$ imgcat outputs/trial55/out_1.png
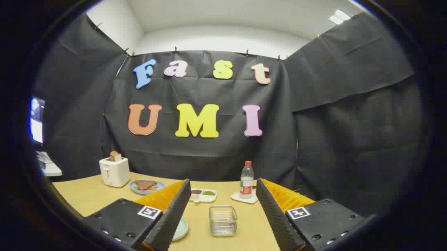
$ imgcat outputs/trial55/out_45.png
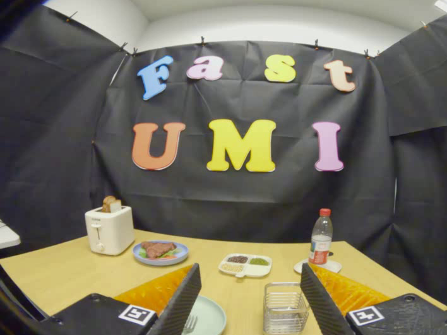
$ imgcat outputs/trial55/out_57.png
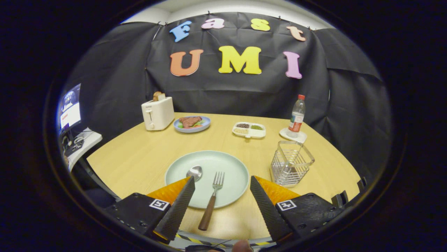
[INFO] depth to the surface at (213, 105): 0.897 m
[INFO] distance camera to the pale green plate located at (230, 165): 0.290 m
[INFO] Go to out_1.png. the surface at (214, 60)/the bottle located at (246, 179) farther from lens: the surface at (214, 60)
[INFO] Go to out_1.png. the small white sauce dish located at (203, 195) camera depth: 0.569 m
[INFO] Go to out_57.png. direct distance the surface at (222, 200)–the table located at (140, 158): 0.327 m
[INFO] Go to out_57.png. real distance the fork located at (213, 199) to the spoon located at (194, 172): 0.099 m
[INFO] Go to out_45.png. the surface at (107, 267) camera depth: 0.466 m
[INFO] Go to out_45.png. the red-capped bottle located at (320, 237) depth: 0.480 m
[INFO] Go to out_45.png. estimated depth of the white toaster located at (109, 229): 0.553 m
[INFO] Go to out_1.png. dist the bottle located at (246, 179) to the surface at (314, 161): 0.645 m
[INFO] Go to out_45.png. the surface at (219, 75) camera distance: 1.120 m
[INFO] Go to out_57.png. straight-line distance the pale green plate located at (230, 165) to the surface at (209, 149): 0.128 m
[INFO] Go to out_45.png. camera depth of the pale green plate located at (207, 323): 0.266 m
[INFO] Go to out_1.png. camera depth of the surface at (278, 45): 1.639 m
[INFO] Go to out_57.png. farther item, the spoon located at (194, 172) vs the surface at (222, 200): the spoon located at (194, 172)
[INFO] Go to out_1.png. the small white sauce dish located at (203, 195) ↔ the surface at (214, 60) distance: 1.322 m
